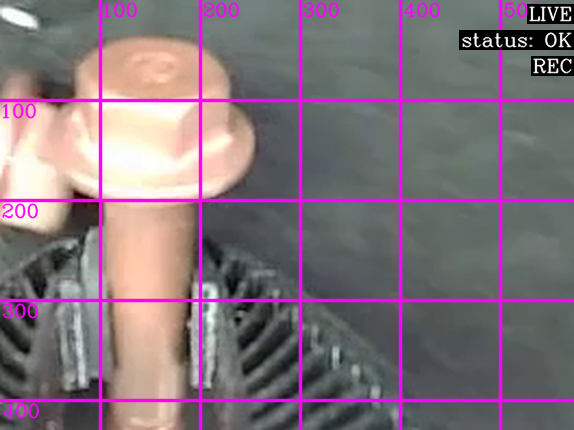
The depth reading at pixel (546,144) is 5 in.
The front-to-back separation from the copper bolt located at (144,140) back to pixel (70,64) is 1 in.
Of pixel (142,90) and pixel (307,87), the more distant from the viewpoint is pixel (307,87).
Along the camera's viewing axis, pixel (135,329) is 5 in out.
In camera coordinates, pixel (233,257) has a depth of 5 in.
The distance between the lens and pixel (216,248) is 5 in.
